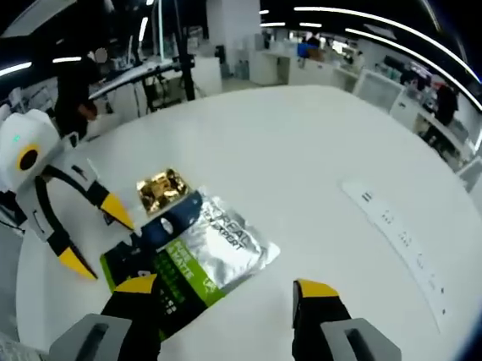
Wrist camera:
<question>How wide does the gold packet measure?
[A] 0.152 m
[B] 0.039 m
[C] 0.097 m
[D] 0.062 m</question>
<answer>[D]</answer>
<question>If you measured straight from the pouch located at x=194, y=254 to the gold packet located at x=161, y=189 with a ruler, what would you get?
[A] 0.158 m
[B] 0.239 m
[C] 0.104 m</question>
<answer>[C]</answer>
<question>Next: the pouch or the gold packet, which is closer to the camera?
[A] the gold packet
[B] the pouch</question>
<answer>[B]</answer>
